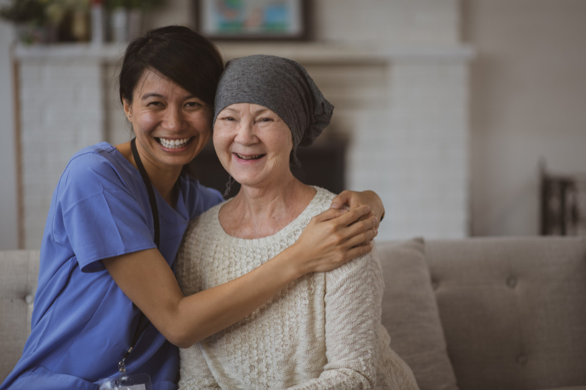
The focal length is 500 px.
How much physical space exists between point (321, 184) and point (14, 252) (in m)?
2.73

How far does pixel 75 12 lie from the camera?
12.2 ft

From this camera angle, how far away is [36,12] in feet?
11.9

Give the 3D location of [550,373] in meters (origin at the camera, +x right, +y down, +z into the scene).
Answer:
(0.81, 0.56, 1.58)

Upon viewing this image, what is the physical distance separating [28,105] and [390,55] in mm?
2759

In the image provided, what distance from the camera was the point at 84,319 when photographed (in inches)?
44.7

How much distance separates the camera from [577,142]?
4.34 metres

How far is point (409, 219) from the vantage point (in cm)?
401

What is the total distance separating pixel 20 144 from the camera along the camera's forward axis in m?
3.78

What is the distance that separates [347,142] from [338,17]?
3.25 feet

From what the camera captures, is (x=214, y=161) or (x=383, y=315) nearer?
(x=383, y=315)

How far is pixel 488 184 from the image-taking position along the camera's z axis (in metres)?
4.34

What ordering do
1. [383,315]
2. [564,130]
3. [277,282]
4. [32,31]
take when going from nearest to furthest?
[277,282]
[383,315]
[32,31]
[564,130]

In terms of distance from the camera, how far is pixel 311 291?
3.73 feet

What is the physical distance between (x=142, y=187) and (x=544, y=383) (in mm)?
1356

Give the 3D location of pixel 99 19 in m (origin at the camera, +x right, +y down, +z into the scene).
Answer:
(-1.40, -1.27, 3.66)

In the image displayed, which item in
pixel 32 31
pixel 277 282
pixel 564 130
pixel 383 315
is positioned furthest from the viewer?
pixel 564 130

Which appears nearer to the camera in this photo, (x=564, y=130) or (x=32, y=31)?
(x=32, y=31)

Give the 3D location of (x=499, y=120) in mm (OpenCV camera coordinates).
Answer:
(1750, -635, 4281)

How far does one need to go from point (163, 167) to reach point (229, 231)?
0.26m

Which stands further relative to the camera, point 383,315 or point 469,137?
point 469,137

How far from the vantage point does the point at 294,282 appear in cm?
114

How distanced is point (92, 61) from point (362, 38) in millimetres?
2093
